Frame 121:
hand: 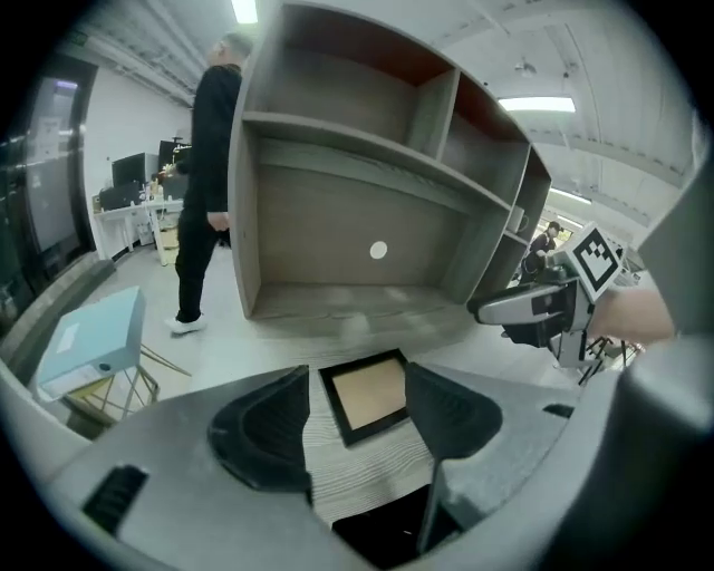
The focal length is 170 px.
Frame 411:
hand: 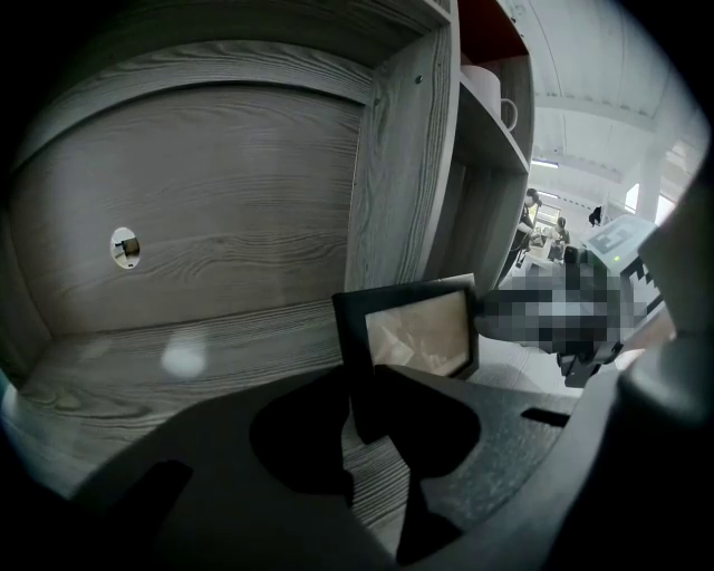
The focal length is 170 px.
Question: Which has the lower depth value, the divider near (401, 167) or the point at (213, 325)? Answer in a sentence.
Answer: Depth-wise, of the divider near (401, 167) and the point at (213, 325), the nearer is the divider near (401, 167).

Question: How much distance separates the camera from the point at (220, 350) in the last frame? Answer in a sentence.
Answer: From the lens, the point at (220, 350) in the last frame is about 15.1 cm away.

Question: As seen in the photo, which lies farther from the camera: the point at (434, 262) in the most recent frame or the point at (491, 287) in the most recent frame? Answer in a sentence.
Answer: Of the point at (434, 262) in the most recent frame and the point at (491, 287) in the most recent frame, the one with the larger depth is the point at (434, 262) in the most recent frame.

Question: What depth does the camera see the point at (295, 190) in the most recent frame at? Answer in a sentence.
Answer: The point at (295, 190) in the most recent frame sits 17.8 cm from the camera.

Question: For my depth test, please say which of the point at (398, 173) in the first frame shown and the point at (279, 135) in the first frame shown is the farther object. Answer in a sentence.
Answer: Seen from the camera, of the point at (398, 173) in the first frame shown and the point at (279, 135) in the first frame shown the further one is the point at (398, 173) in the first frame shown.

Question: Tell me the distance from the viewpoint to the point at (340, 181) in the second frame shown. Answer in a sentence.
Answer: The point at (340, 181) in the second frame shown has a depth from the camera of 19.6 cm.

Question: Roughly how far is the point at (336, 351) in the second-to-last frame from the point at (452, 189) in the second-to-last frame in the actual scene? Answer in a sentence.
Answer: Between the point at (336, 351) in the second-to-last frame and the point at (452, 189) in the second-to-last frame, the distance is 50.1 cm.

